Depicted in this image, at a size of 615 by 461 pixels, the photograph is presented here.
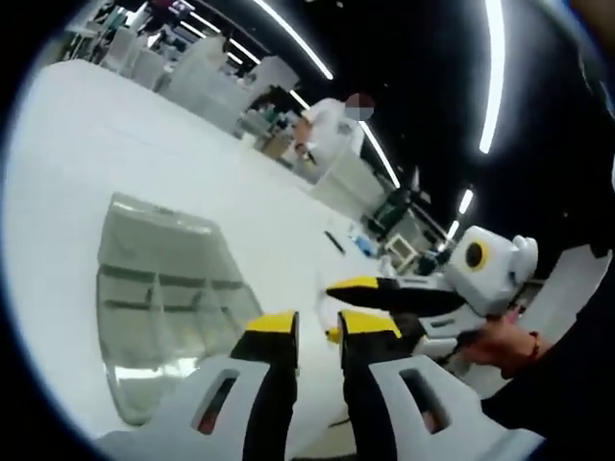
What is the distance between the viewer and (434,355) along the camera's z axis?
11.2 cm

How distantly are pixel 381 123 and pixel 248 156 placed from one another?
168.10 inches

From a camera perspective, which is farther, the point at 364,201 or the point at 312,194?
the point at 364,201

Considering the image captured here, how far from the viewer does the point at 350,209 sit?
151.7 centimetres

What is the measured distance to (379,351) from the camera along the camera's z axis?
6.6 cm

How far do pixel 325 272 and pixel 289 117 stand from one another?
4.210 m

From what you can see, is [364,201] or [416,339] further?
[364,201]

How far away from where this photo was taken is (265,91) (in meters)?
3.993

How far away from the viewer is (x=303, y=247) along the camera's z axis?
527 millimetres

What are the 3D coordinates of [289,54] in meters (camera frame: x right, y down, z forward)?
(-0.624, -4.037, 3.594)

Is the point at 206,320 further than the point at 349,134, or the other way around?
the point at 349,134

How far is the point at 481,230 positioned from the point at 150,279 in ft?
0.986

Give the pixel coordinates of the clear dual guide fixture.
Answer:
(163, 293)

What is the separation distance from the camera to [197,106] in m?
0.840

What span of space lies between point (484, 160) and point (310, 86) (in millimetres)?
4167

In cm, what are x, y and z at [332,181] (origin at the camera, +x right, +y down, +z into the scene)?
(10.1, -24.9, 119.9)

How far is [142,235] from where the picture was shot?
166 millimetres

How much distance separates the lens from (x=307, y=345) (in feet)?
0.838
